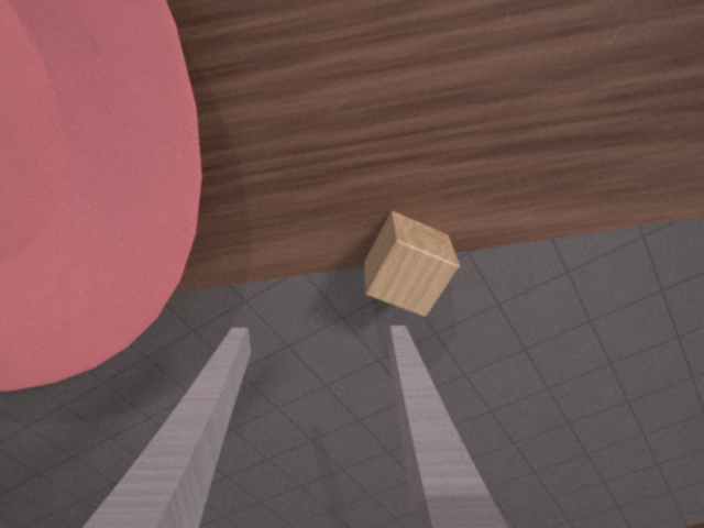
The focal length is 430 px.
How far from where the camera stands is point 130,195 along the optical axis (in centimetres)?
16.4

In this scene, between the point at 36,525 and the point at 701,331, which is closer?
the point at 701,331

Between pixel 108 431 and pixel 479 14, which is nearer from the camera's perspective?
pixel 479 14

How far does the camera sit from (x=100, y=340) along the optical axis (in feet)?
0.630

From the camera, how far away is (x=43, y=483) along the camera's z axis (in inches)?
11.14

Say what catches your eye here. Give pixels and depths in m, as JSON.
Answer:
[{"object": "block", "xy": [409, 264], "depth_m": 0.163}]

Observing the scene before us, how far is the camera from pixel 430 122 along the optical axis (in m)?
0.162

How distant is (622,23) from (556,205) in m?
0.066

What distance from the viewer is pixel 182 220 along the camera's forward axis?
16.0 centimetres

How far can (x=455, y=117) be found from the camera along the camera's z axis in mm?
161

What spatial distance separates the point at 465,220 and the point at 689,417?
0.617 ft

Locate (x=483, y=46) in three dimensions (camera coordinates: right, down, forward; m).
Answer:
(0.045, -0.075, 0.149)

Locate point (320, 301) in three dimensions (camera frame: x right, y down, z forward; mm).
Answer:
(-15, 18, 206)

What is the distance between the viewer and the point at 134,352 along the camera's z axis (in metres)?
0.223

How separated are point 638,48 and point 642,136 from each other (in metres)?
0.032

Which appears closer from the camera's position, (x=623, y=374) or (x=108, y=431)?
(x=623, y=374)

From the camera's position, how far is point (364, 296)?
0.669ft

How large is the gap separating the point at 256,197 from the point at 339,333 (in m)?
0.080
